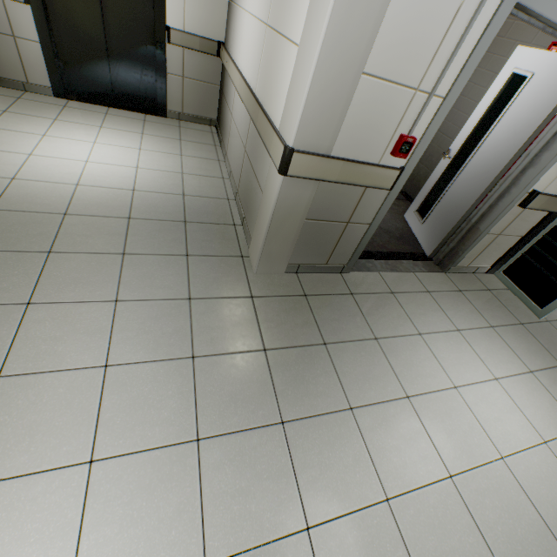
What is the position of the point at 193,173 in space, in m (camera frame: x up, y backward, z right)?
(1.32, -3.51, -1.07)

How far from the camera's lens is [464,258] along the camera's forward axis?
3326mm

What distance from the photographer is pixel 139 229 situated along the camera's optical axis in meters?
2.56

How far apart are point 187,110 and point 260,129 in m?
3.05

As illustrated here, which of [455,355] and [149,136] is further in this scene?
[149,136]

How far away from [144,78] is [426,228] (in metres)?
4.64

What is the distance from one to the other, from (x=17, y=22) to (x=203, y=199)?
10.6 ft

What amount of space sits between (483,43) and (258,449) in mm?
2668

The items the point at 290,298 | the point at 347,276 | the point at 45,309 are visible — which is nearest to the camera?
the point at 45,309

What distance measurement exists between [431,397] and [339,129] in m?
2.04

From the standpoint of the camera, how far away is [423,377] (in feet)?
7.33

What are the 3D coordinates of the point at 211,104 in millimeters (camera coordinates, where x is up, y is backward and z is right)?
(2846, -4543, -1100)

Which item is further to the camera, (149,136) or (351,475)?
(149,136)

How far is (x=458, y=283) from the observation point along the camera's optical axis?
3346 millimetres

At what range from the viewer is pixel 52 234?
226 centimetres

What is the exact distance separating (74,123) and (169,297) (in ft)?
10.4

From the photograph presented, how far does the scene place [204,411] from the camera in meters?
1.64

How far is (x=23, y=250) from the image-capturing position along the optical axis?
2086 millimetres

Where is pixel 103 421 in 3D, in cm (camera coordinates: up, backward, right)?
(-76, -148, -93)

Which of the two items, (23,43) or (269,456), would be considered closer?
(269,456)

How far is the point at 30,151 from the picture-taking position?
9.67 ft

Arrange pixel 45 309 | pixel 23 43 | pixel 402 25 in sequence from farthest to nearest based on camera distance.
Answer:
1. pixel 23 43
2. pixel 45 309
3. pixel 402 25

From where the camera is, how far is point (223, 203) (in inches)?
127
